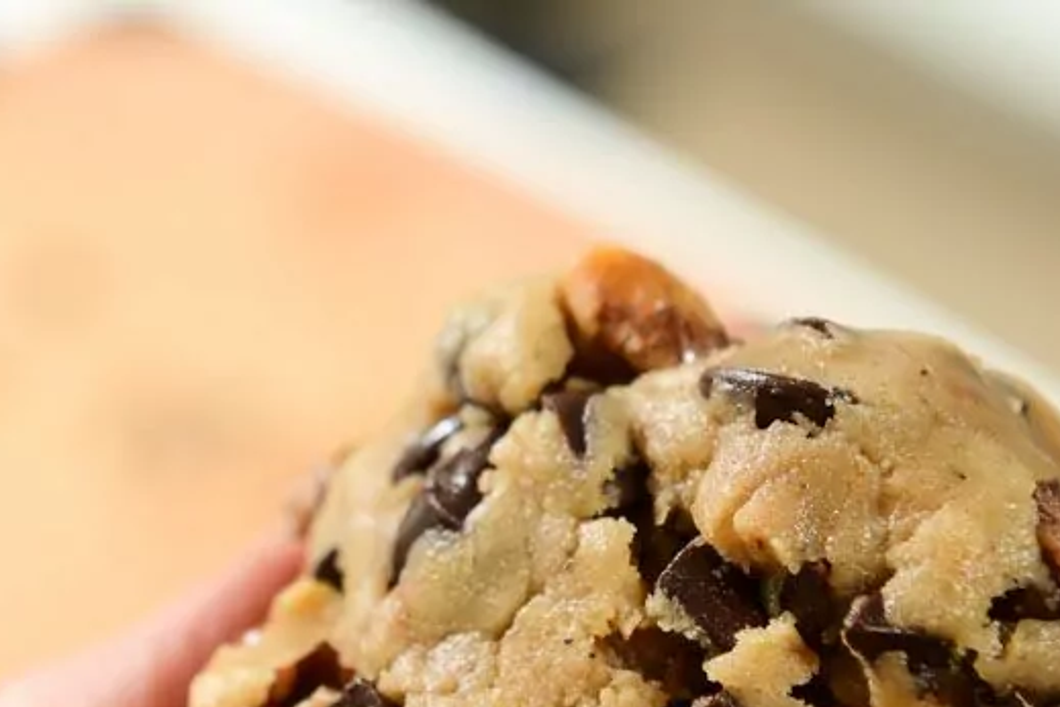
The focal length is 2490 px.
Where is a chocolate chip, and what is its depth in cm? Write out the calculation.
Position in the image: (775, 395)
Opposite edges: (699, 381), (854, 401)
Apparent span = sqrt((854 - 699)^2 + (401 - 381)^2) = 156 px
Real span ≈ 1.0 cm
Depth = focal length * real span / apparent span = 2490 * 1.0 / 156 = 16.0 cm
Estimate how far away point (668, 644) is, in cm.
16.7
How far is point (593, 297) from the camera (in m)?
0.180
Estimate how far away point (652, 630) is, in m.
0.167
